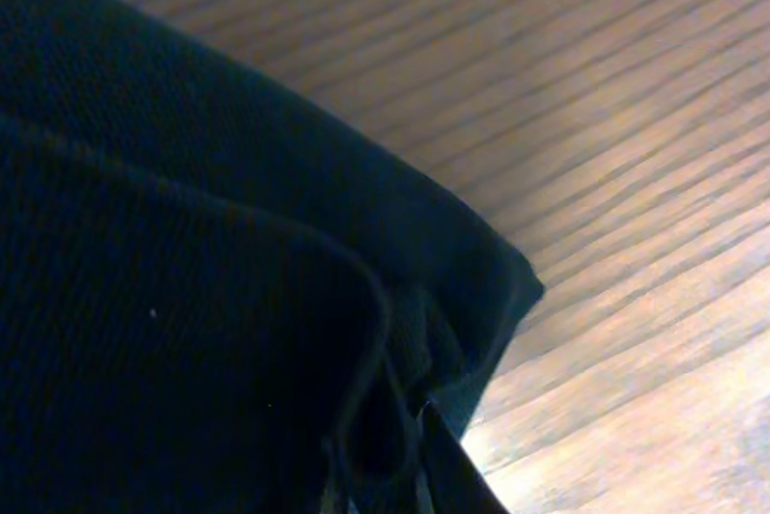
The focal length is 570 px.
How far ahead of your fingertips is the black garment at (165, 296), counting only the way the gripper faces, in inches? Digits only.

0.3

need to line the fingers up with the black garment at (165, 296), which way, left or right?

left

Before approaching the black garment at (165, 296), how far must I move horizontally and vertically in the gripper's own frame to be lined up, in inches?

left by 1.3, then up by 0.9

